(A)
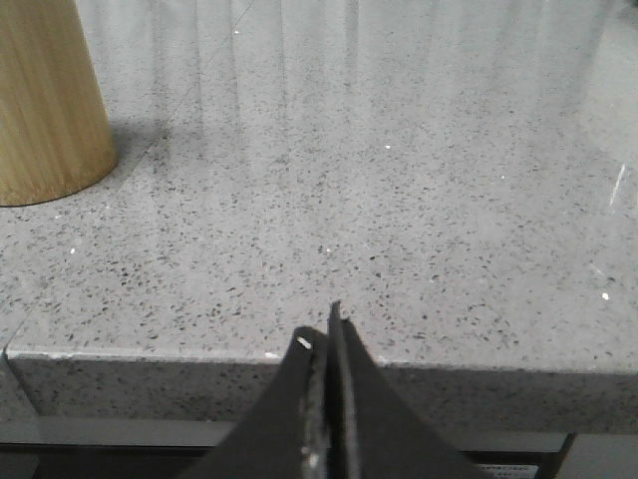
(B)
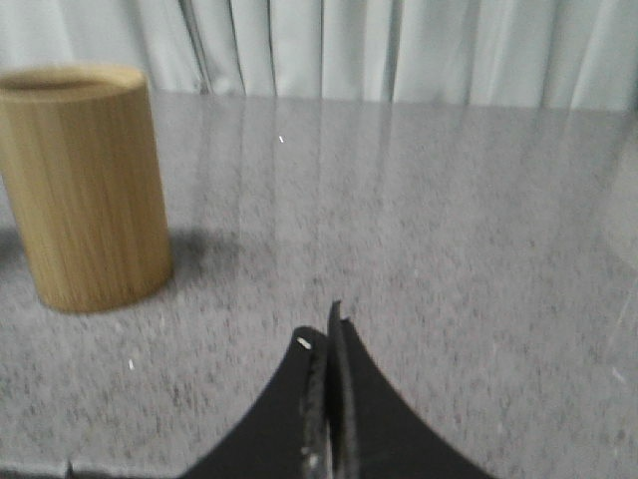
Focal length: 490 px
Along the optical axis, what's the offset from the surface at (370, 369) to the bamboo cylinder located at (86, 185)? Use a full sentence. Depth-wise, the bamboo cylinder located at (86, 185) exceeds the surface at (370, 369) by 0.160 m.
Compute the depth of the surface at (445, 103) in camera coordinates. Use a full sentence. Looking through the camera, the surface at (445, 103) is about 0.730 m away.
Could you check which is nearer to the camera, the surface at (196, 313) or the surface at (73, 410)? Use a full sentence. Of the surface at (196, 313) and the surface at (73, 410), the camera is closer to the surface at (73, 410).
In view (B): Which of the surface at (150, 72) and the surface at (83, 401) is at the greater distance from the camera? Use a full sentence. Of the surface at (150, 72) and the surface at (83, 401), the more distant from the viewpoint is the surface at (150, 72).
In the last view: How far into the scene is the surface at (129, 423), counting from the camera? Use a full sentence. The surface at (129, 423) sits 0.221 m from the camera.
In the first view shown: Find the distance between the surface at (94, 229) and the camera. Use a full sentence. The estimated depth of the surface at (94, 229) from the camera is 0.238 m.
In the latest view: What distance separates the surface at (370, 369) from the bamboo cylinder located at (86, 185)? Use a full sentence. The real-world distance between the surface at (370, 369) and the bamboo cylinder located at (86, 185) is approximately 0.209 m.
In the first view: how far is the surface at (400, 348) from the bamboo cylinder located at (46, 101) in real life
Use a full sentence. In the real scene, the bamboo cylinder located at (46, 101) and the surface at (400, 348) are separated by 0.198 m, point to point.
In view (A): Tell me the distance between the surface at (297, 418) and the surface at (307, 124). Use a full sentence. The 3D distance between the surface at (297, 418) and the surface at (307, 124) comes to 0.277 m.
